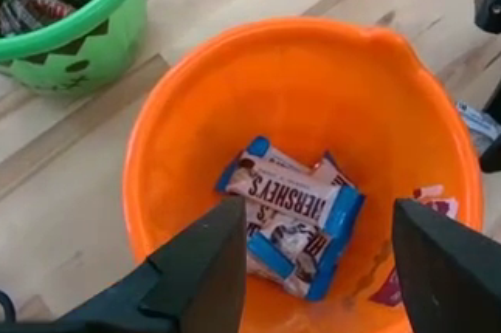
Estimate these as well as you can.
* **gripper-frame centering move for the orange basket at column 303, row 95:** right 6 mm and down 29 mm
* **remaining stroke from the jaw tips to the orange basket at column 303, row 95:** 200 mm
